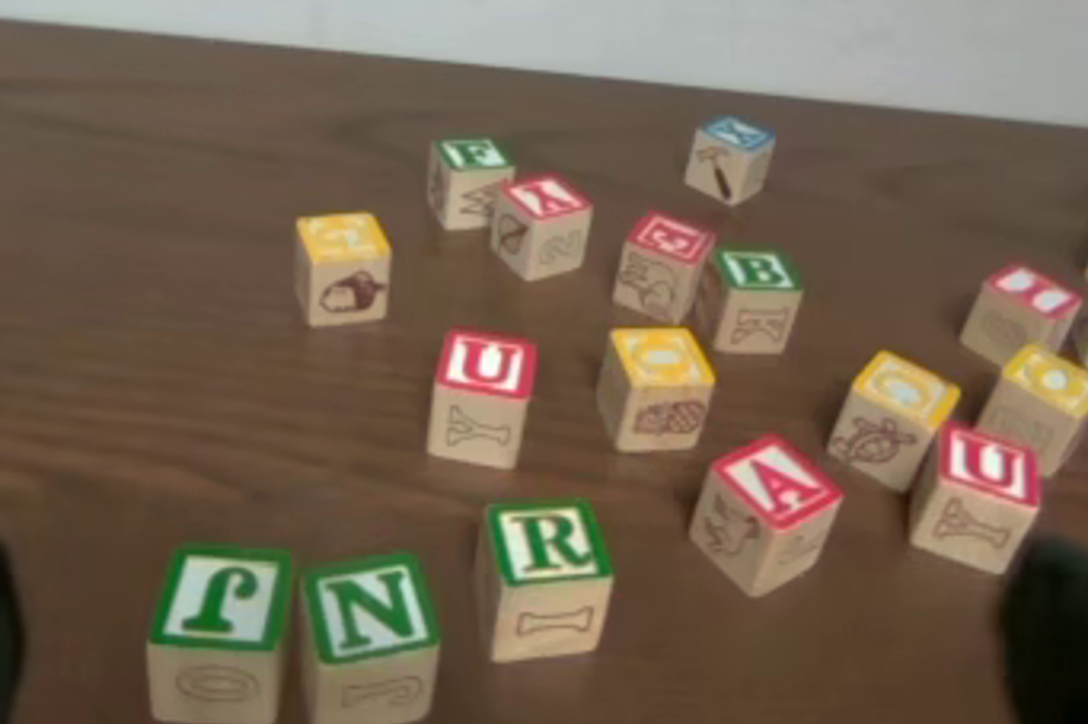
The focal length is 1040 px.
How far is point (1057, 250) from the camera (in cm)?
51.1
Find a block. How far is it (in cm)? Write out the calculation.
Location: (221, 610)
Edges: (210, 723), (226, 548)
Span in the image = sqrt((226 - 210)^2 + (723 - 548)^2) = 176 px
True span ≈ 4.1 cm
Distance from the camera = focal length * true span / span in the image = 1040 * 4.1 / 176 = 24.2 cm
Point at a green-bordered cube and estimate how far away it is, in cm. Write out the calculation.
Location: (547, 569)
Edges: (545, 502), (545, 655)
Span in the image = 655 - 502 = 153 px
True span ≈ 4.0 cm
Distance from the camera = focal length * true span / span in the image = 1040 * 4.0 / 153 = 27.2 cm
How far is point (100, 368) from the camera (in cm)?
35.6
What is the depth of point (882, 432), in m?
0.348
